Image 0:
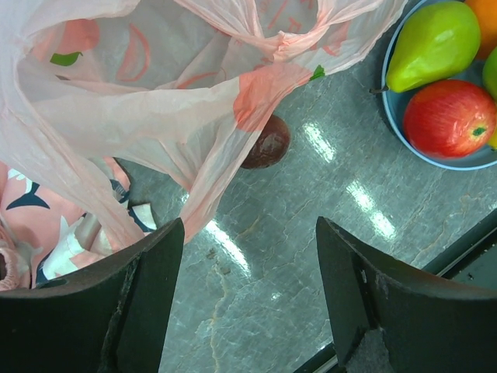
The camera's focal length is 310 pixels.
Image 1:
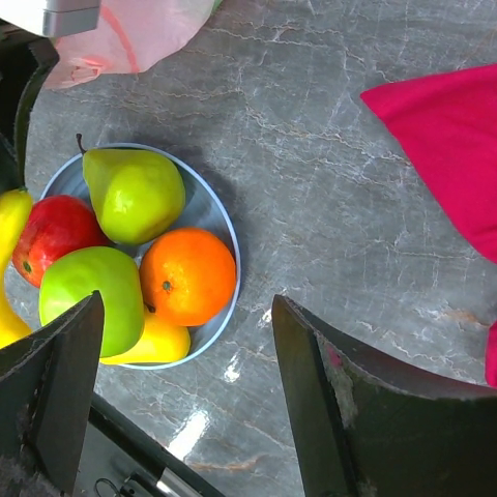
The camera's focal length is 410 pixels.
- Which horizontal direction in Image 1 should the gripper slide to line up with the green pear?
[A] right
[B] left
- B
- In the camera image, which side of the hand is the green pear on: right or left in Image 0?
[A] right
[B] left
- A
